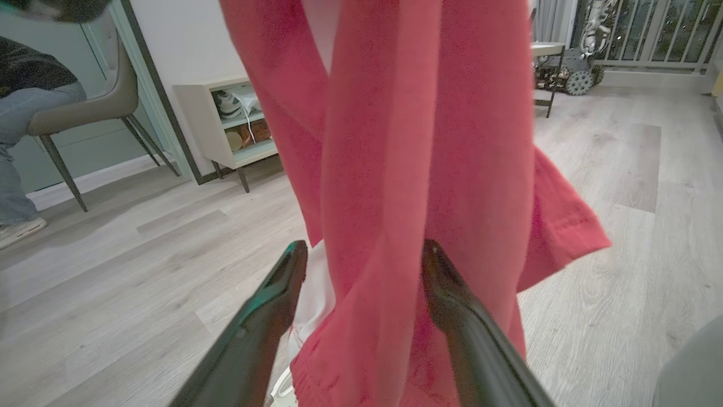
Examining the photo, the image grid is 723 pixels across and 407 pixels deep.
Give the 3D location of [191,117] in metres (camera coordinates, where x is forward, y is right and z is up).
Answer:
(1.381, -0.836, 0.426)

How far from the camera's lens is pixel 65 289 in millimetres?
920

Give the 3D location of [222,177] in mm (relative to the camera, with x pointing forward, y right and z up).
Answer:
(1599, -786, 146)

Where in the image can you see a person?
(22, 112)

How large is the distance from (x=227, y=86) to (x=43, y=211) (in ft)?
4.219

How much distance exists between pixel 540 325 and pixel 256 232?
943 mm

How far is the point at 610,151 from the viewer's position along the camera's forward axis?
1.405 metres

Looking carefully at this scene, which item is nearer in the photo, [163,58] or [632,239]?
[632,239]

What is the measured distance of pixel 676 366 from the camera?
37.3cm

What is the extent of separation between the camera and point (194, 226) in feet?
3.851

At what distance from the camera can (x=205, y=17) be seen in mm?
1362

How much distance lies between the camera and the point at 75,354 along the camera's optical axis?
695 mm

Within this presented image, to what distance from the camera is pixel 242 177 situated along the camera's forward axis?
139.5 cm

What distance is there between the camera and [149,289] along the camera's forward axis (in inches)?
34.54

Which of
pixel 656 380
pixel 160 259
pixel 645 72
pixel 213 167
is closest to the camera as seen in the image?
pixel 656 380

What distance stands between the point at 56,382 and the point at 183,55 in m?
1.352

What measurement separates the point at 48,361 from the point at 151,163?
5.419 ft

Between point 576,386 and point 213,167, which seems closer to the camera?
point 576,386

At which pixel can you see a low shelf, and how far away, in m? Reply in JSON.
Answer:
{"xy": [225, 124], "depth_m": 1.355}

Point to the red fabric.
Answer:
[383,169]
